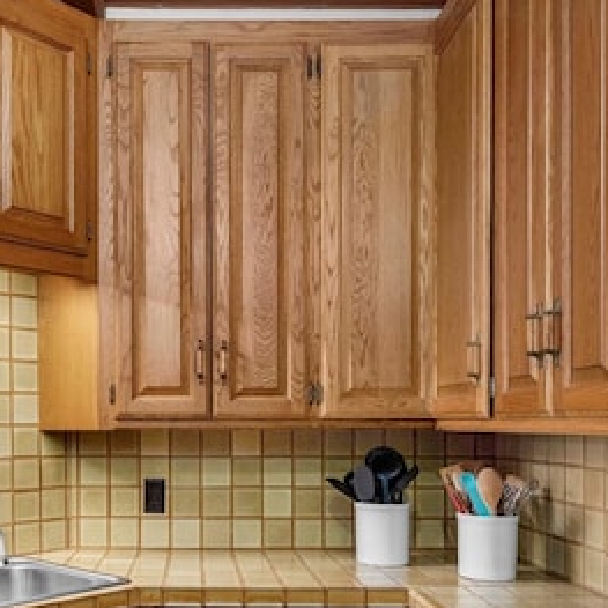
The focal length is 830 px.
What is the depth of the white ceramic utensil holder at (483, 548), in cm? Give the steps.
Edges: (487, 515), (487, 582)
Actual size ≈ 16.0 cm
Size in the image = 582 - 515 = 67 px
Distance from the camera = focal length · actual size / size in the image = 830 · 16.0 / 67 = 198.2 cm
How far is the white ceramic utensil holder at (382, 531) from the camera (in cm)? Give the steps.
Edges: (382, 503), (382, 568)
Actual size ≈ 17.2 cm
Size in the image = 568 - 503 = 65 px
Distance from the camera = focal length · actual size / size in the image = 830 · 17.2 / 65 = 219.6 cm
